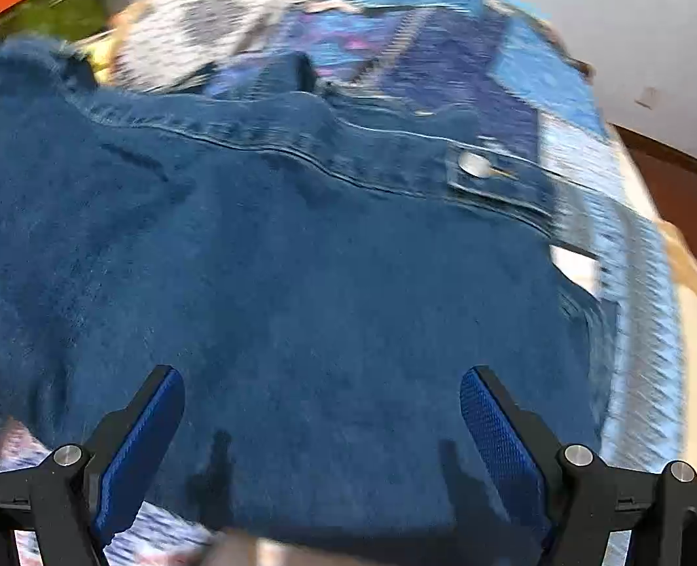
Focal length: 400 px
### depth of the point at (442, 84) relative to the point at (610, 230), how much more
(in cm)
12.1cm.

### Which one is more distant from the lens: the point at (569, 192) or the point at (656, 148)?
The point at (656, 148).

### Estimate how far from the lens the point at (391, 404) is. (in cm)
19.0cm.

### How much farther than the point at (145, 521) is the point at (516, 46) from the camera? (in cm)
35.2cm.

